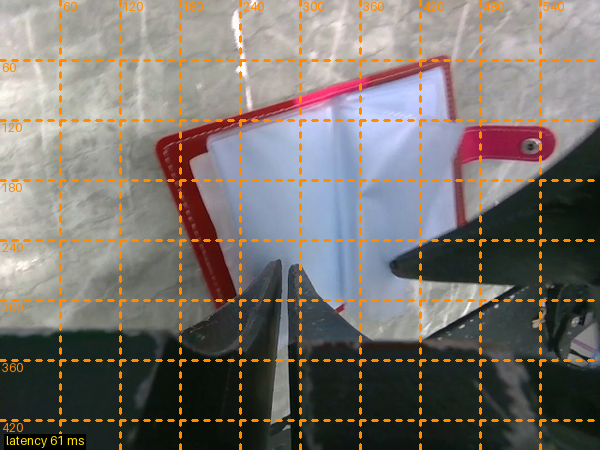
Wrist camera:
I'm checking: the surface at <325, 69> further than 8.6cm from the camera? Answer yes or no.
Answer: yes
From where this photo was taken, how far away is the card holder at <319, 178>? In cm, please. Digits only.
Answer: 16.2
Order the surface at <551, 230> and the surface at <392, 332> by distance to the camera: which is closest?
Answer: surface at <551, 230>
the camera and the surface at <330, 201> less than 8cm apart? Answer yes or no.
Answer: no
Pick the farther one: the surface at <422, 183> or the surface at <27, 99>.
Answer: surface at <422, 183>
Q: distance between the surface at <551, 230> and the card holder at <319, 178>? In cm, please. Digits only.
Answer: 8.8
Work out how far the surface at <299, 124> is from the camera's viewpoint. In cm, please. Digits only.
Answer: 15.2
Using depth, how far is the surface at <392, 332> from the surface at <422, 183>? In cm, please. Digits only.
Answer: 9.5
